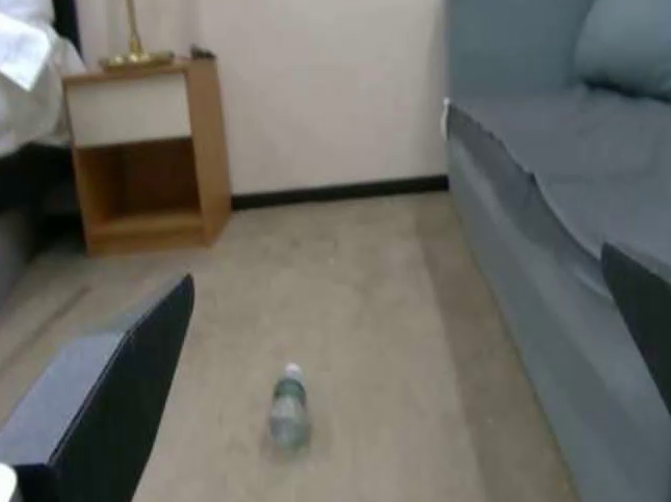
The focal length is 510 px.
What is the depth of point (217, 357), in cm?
106.5
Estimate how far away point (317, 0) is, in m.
1.79
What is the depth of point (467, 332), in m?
1.06
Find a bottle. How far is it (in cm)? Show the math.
Position in the image: (288, 410)
Endpoints: (289, 365), (289, 450)
Size in the image = 450 - 365 = 85 px
Real size ~ 14.3 cm
Distance = focal length * real size / size in the image = 510 * 14.3 / 85 = 85.8 cm
